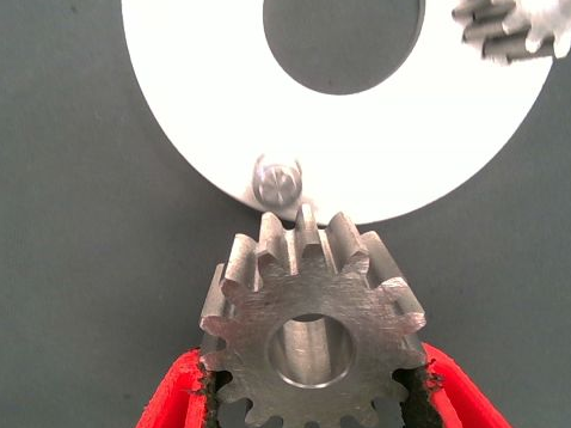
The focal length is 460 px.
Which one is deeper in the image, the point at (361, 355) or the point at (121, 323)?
point at (121, 323)
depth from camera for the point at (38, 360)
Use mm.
183
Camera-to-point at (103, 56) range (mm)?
154
